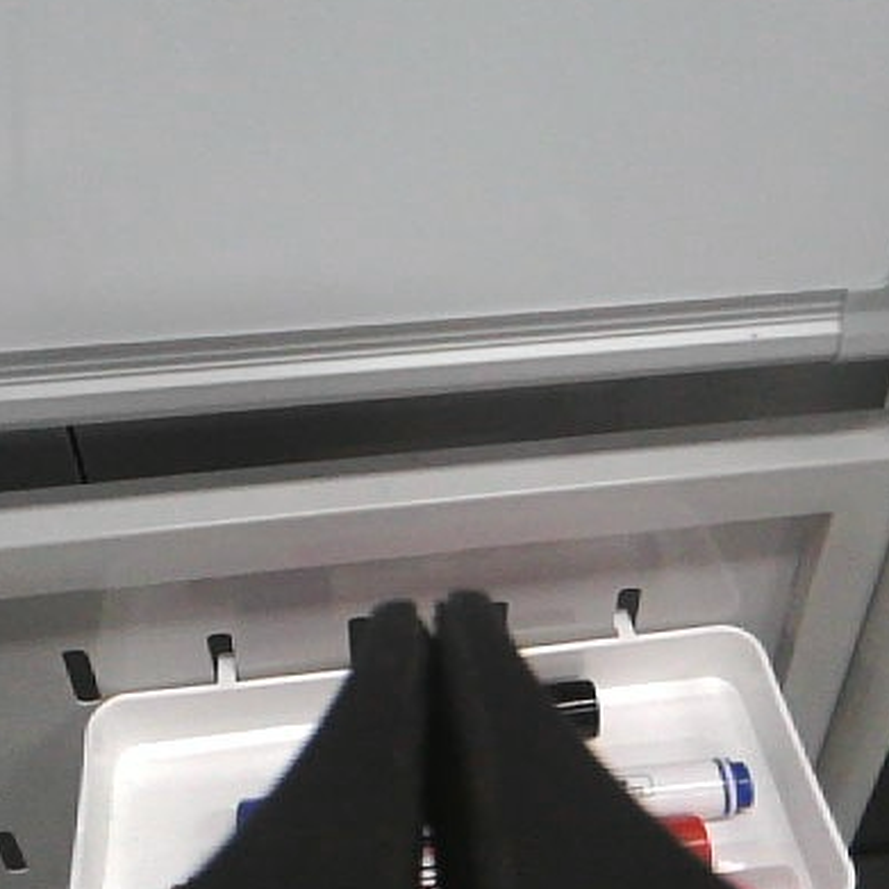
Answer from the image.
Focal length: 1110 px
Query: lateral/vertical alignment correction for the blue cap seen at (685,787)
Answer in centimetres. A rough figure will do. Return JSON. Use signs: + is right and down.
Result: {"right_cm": 7, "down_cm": 15}
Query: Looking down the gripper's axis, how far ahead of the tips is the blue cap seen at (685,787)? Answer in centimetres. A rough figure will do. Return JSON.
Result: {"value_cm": 15}
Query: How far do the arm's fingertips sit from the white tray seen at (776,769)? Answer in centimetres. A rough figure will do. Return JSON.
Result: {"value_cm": 24}
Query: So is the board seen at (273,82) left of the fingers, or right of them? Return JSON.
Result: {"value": "left"}
